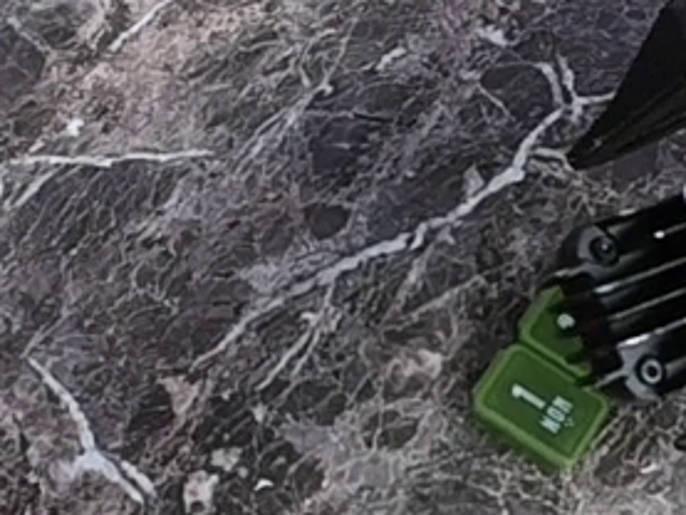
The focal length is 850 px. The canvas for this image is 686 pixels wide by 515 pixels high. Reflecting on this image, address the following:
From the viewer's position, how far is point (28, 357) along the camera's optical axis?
12.07 inches

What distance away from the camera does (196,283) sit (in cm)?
31.7

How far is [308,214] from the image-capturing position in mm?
327

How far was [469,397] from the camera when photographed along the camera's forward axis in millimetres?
296

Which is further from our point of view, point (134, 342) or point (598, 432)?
point (134, 342)

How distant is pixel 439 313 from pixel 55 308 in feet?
0.48

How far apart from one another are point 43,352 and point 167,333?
0.162 ft

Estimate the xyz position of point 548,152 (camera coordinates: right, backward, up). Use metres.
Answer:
(0.082, -0.335, 0.043)

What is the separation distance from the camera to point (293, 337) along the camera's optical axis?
1.006 ft

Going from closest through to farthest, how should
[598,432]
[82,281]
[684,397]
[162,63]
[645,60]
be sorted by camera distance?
[645,60] → [598,432] → [684,397] → [82,281] → [162,63]

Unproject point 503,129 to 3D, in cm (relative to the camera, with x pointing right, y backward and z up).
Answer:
(6.5, -34.0, 5.2)

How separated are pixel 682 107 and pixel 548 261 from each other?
0.10 meters

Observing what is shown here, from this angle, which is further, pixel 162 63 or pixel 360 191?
pixel 162 63

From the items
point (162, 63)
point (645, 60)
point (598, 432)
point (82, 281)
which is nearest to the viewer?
point (645, 60)

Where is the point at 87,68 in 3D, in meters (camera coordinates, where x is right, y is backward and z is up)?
(-0.114, -0.359, 0.083)

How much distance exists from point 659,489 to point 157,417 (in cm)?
18.1

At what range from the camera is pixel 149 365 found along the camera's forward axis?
0.30m

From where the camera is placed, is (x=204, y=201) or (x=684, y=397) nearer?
(x=684, y=397)

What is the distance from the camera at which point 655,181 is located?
12.95 inches

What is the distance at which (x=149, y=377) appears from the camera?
0.30m

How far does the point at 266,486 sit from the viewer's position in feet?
0.94

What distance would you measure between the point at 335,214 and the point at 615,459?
0.14 meters

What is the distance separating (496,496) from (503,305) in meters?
0.07
